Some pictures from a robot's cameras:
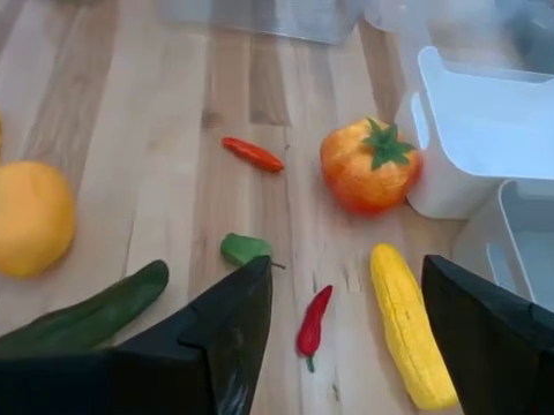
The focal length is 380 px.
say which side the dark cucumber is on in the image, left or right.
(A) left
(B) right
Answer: (A) left
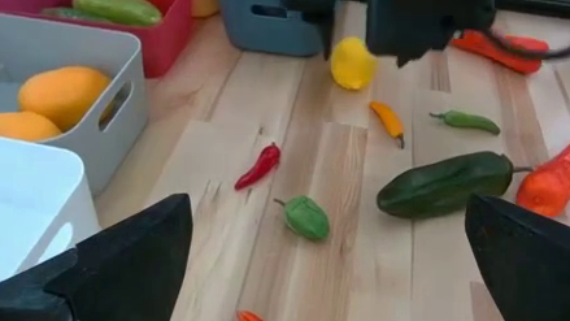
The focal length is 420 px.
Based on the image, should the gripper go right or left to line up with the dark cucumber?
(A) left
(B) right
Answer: (B) right
